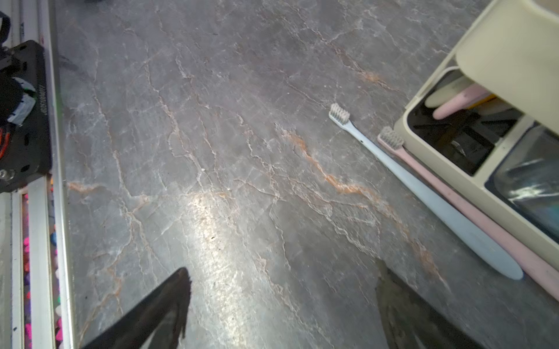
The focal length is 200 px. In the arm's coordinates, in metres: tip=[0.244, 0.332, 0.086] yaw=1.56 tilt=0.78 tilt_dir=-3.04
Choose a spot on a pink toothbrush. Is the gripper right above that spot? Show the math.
Pink toothbrush: at (474, 92)
Going straight down, the gripper lands at: (291, 262)
Offset right in the picture ≈ 0.126 m
Offset up in the picture ≈ 0.104 m
Picture right, in the arm's axes = (cos(yaw), sin(yaw)) = (cos(1.56), sin(1.56)) = (0.011, 1.000)
Picture up, in the arm's axes = (-sin(yaw), cos(yaw)) = (-1.000, 0.011)
Move = offset right × picture right + offset up × picture up = 0.126 × (0.011, 1.000) + 0.104 × (-1.000, 0.011) = (-0.103, 0.127) m
New position = tip + move = (0.244, 0.332) + (-0.103, 0.127) = (0.141, 0.459) m
Length of the move = √((-0.103)² + 0.127²) = 0.164 m
Lined up (within 0.02 m)? 0.164 ≥ 0.02, so no
